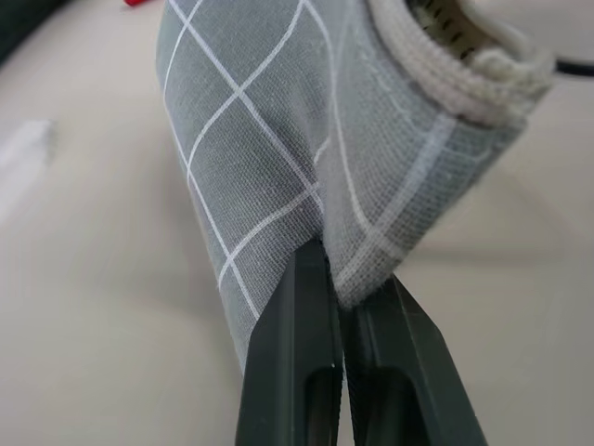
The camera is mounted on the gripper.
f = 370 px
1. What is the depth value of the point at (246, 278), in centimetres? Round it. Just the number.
10
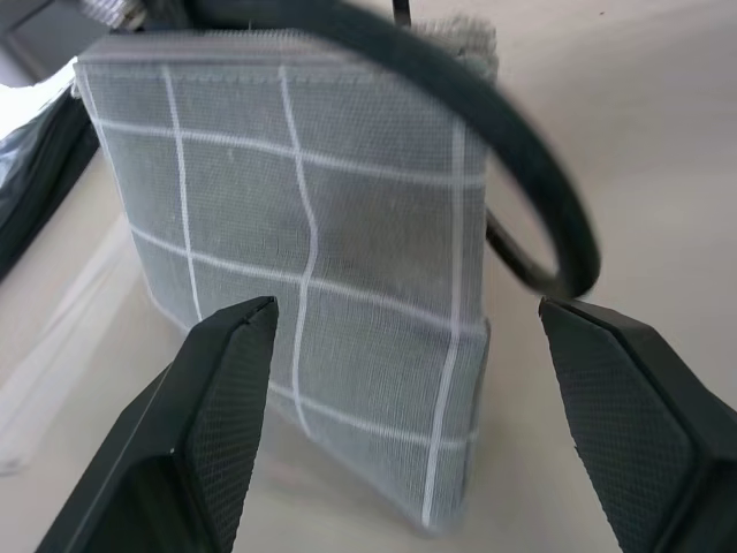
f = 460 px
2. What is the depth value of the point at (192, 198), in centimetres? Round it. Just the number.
14
